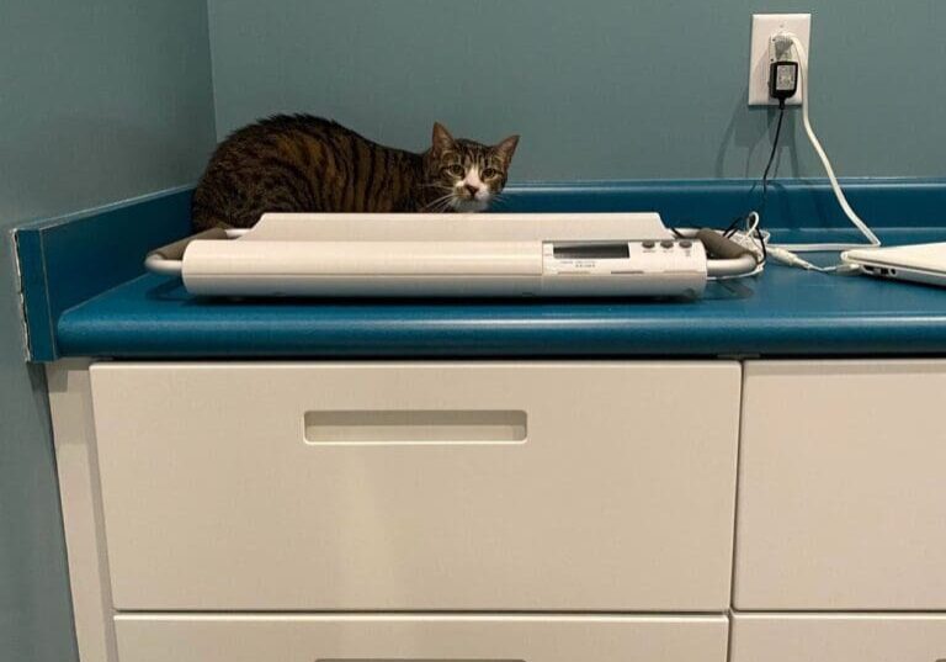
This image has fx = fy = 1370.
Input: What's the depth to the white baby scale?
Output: ~1.29 m
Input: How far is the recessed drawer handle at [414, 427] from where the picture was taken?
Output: ~1.30 m
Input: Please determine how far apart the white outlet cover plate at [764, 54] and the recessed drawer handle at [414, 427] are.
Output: ~0.77 m
